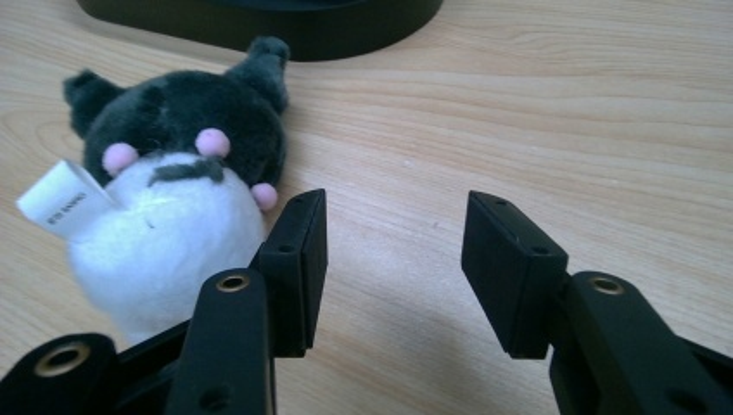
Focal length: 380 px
Which of point (151, 63) and point (412, 320) is at the greater distance from the camera? Answer: Point (151, 63)
distance point (412, 320) and point (600, 232)
Answer in centimeters. Answer: ~7.8 cm
Work out which of point (600, 232) and point (680, 40) is closer to the camera. Answer: Point (600, 232)
